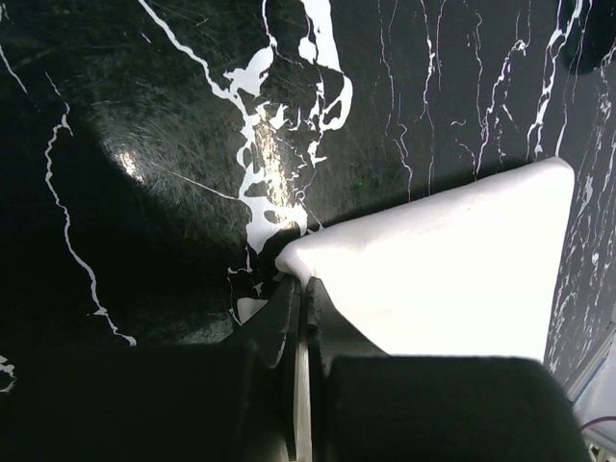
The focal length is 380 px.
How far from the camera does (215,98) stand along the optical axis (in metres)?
0.11

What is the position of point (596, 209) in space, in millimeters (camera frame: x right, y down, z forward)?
(309, -27, 400)

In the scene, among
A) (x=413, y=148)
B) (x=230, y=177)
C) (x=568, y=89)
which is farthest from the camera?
(x=568, y=89)

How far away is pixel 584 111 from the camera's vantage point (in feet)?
0.99

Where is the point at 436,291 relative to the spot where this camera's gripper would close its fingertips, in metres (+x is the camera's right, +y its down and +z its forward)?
(0.072, 0.012, 0.057)

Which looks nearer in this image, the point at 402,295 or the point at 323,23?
the point at 323,23

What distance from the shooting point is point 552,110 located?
0.26m

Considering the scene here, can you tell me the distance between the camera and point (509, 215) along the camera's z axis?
232 mm

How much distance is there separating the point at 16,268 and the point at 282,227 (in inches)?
3.24

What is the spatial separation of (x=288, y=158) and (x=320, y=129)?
17mm

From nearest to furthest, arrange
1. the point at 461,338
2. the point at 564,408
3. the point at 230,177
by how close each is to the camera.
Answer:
the point at 564,408 < the point at 230,177 < the point at 461,338

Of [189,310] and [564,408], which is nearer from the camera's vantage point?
[564,408]

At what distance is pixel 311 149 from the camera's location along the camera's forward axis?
14.3cm

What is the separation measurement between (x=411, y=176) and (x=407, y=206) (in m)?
0.01

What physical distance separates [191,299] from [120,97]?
67mm

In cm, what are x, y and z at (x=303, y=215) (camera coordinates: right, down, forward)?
(-0.2, -0.8, 14.9)

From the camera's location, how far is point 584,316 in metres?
0.52

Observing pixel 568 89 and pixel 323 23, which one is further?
pixel 568 89

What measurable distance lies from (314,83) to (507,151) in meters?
0.16

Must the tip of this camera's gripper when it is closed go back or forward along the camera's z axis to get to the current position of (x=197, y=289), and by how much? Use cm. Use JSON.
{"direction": "back", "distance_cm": 1.9}

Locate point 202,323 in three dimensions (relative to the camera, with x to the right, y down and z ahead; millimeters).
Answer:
(-39, 32, 135)

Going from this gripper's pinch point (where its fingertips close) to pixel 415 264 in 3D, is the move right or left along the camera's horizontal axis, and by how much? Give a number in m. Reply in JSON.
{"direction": "right", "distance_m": 0.055}

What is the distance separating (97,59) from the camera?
93 millimetres

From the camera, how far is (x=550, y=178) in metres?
0.25

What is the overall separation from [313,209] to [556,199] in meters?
0.21

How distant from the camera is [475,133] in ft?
0.69

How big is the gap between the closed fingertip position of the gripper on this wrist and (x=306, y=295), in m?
0.02
